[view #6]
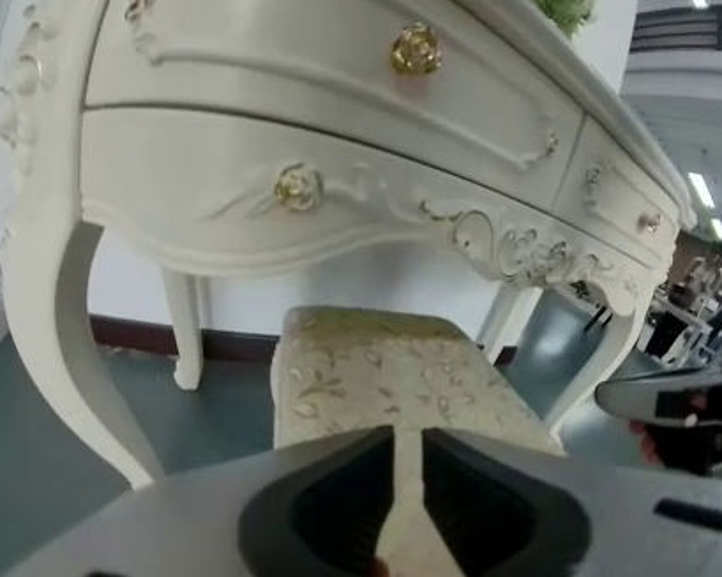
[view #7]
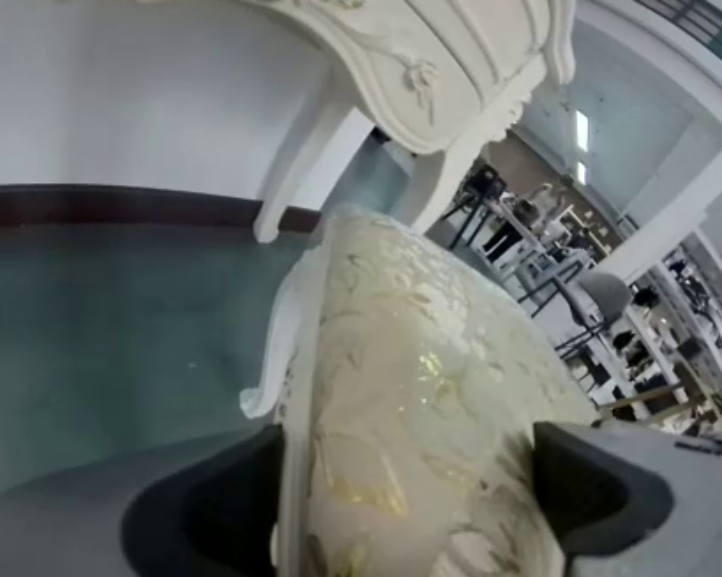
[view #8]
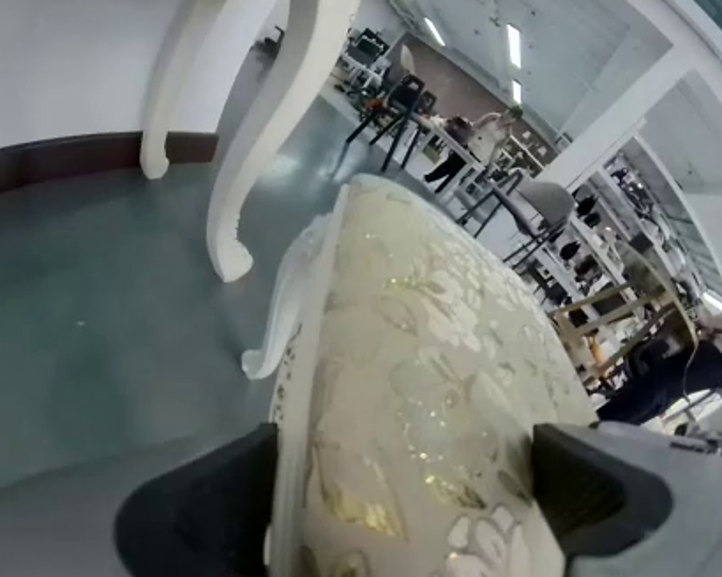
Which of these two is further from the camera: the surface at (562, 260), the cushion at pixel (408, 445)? The surface at (562, 260)
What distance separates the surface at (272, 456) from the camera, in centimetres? 8.1 cm
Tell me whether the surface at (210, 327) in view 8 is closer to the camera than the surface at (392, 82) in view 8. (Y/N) Y
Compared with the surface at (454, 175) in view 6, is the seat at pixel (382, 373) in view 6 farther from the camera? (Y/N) Y
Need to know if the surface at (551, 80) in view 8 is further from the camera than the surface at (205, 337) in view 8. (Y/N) Y
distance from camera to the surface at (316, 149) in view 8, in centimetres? 138.6 cm
